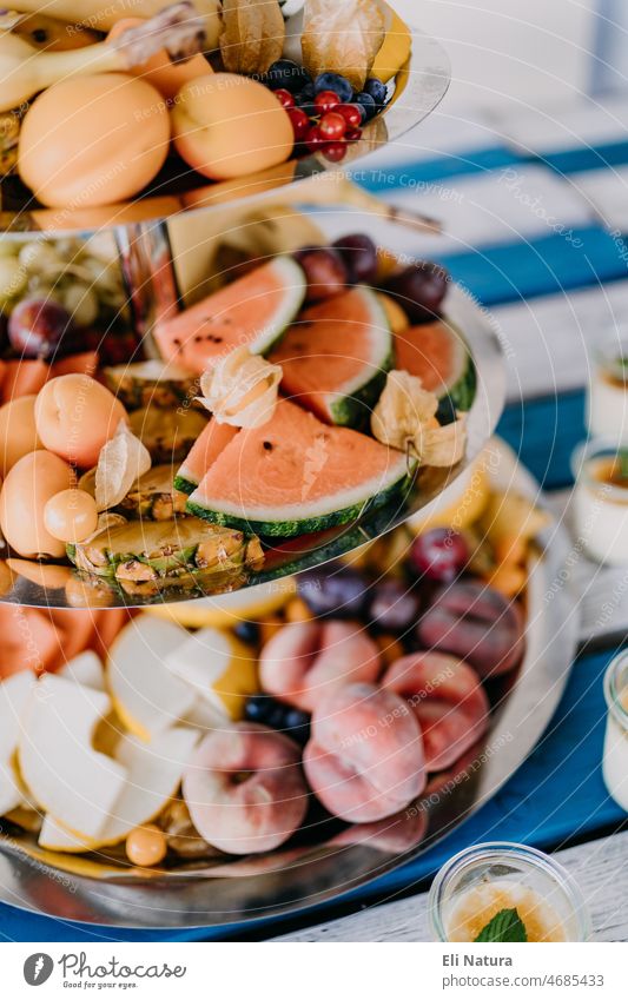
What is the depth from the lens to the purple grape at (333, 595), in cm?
56.9
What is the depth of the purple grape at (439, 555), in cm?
59.9
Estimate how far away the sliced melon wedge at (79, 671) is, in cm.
53.4
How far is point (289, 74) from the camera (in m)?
0.42
